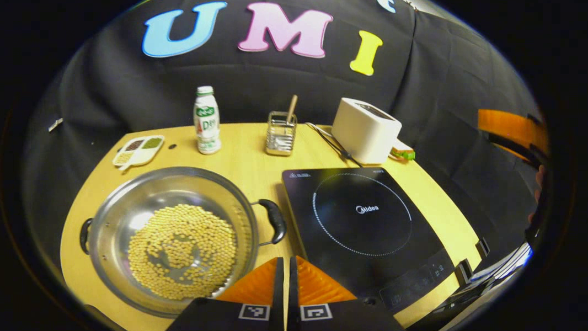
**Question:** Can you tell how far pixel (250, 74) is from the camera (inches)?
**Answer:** 23.3 in

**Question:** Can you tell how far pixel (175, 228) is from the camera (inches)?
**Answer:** 9.2 in

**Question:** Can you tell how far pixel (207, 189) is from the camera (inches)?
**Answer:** 10.9 in

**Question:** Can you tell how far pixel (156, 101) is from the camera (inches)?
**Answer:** 19.7 in

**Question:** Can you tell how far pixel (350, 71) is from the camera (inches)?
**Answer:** 26.6 in

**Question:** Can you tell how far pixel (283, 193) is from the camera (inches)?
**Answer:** 14.3 in

